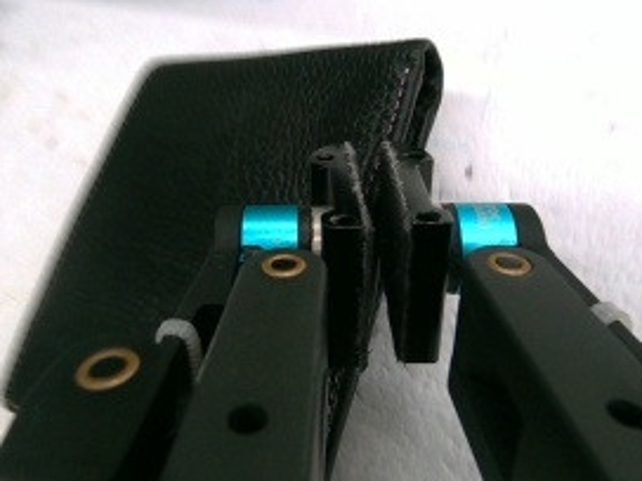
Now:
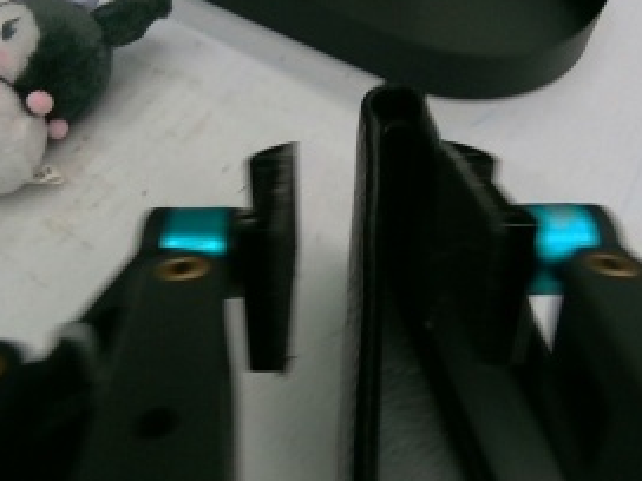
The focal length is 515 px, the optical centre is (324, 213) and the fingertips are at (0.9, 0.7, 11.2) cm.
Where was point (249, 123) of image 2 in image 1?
[57, 69]
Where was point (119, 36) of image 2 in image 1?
out of view
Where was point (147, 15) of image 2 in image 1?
out of view
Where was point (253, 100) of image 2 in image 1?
[61, 42]
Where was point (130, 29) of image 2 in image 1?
out of view
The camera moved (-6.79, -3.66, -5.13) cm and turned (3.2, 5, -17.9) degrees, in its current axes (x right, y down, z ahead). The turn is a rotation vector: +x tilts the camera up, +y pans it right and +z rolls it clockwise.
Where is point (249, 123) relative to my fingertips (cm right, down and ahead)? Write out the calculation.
In image 1: (57, 69)
Lens distortion: small
With the camera's turn undone = (57, 69) rotated by (-3.2, -5, 17.9) degrees = (59, 10)
Parallax in x = 59 - 249 = -190 px
Pixels from centre = 59 - 324 = -265 px
Depth = (focal length * move right - pixels from centre * move ahead) / parallax = (515 * (-6.79) - (-265) * (-5.13)) / (-190) = (-3496.85 - 1359.45) / (-190) = -4856.3 / (-190) = 25.6 cm
Right of the camera = (x - centre x) * depth / focal length = (249 - 324) * 25.6 / 515 = -3.7 cm
Down from the camera = (y - centre y) * depth / focal length = (123 - 213) * 25.6 / 515 = -4.5 cm
From the fingertips = (right, down, depth) - fingertips = (-3.7, -4.5, 25.6) - (0.9, 0.7, 11.2) = (-4.6, -5.2, 14.4) cm
Between the fingers? no
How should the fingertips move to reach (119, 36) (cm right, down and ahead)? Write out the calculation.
In image 1: out of view, so can't triangulate
Depth by eye ≈ 24.1 cm
Right of the camera ≈ -9.7 cm
Down from the camera ≈ -8.4 cm
From the fingertips = (right, down, depth) - fingertips = (-9.7, -8.4, 24.1) - (0.9, 0.7, 11.2) = (-10.6, -9.1, 12.9) cm
Between the fingers? no
